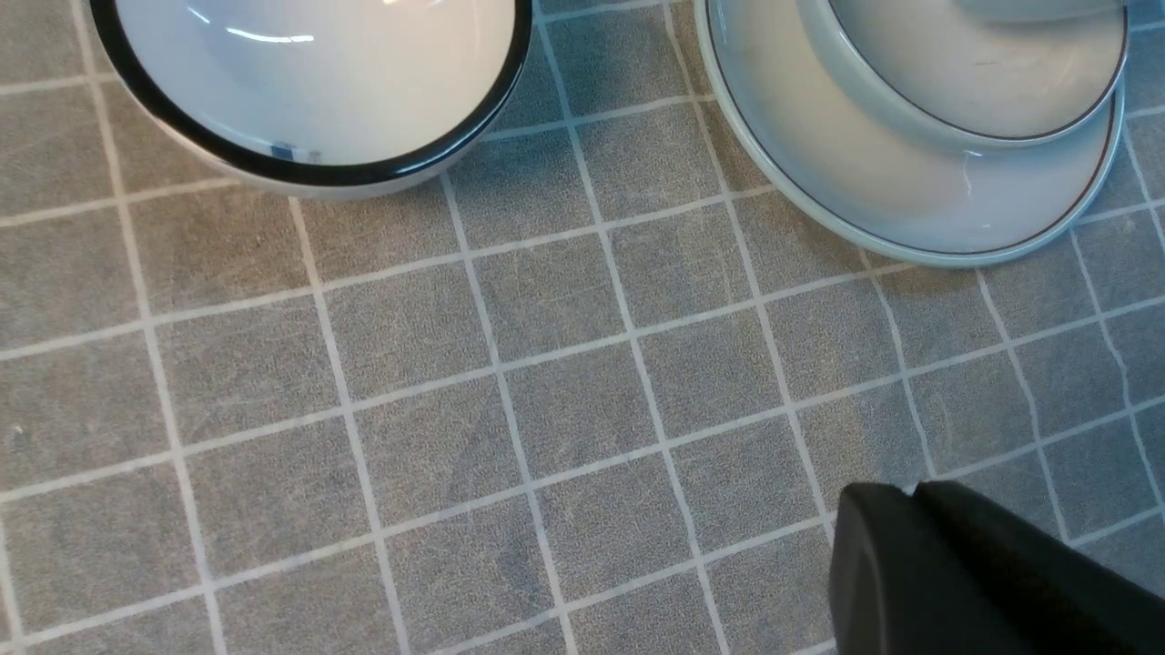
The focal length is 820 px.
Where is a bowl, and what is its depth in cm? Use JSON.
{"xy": [333, 96], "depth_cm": 24.3}
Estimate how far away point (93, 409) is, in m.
0.24
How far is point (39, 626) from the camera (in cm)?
22.4
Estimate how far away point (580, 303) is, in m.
0.28
